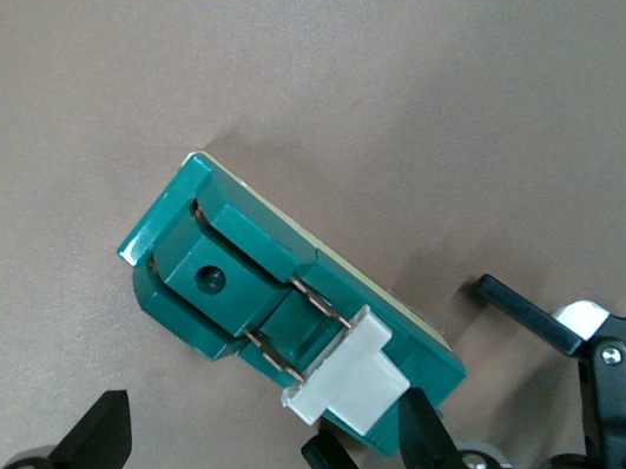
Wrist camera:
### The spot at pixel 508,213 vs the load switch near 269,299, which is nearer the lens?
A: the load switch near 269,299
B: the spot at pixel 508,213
A: the load switch near 269,299

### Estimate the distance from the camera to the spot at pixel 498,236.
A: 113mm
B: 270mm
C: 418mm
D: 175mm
D: 175mm

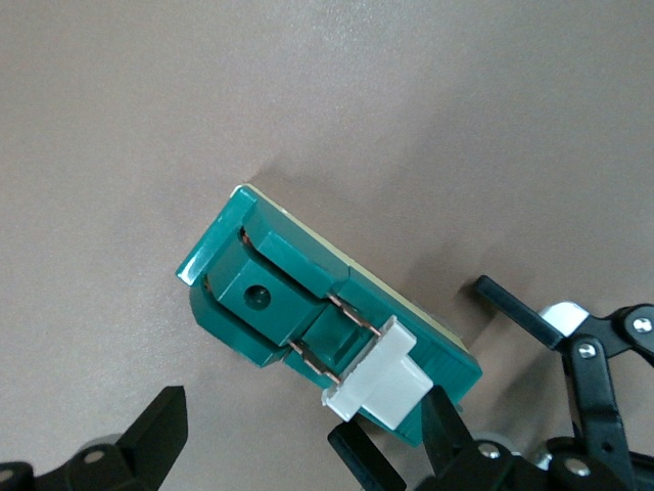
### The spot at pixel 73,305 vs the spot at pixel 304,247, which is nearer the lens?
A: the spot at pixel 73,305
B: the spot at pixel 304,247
B: the spot at pixel 304,247

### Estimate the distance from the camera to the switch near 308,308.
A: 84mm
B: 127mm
B: 127mm

